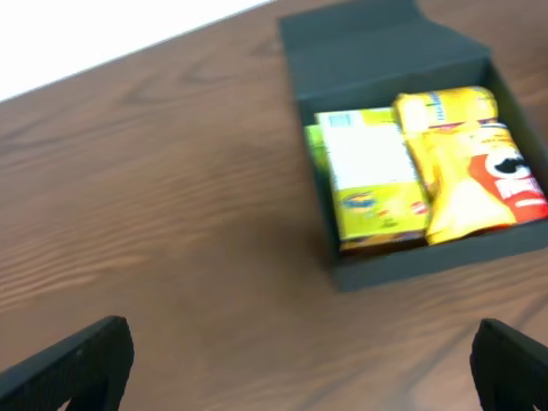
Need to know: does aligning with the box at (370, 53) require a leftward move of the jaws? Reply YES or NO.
NO
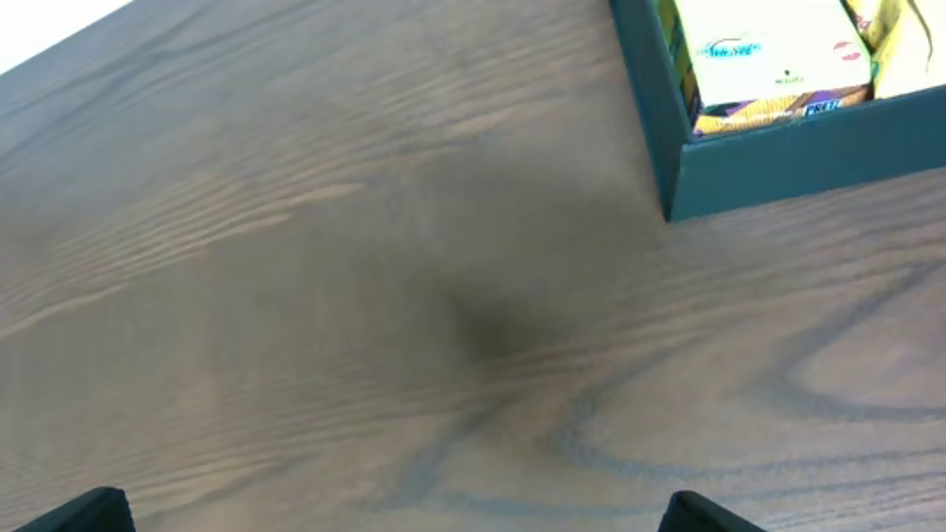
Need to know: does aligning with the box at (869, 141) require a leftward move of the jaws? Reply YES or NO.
NO
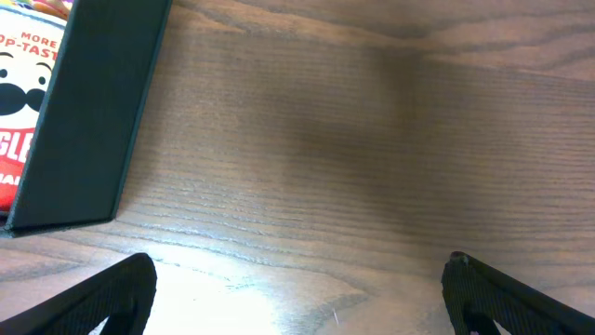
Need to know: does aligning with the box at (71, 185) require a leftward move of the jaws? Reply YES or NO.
YES
